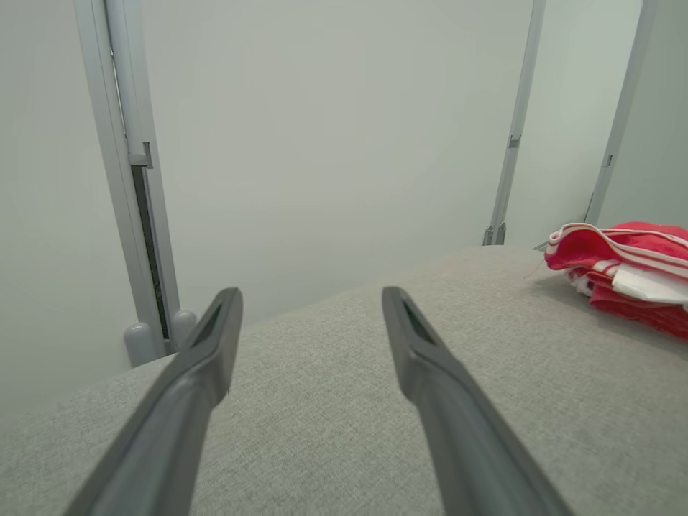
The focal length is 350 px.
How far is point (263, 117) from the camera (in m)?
0.57
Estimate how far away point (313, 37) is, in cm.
58.0
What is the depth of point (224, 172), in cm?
56.0
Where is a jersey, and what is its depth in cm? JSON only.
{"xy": [657, 278], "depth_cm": 28.0}
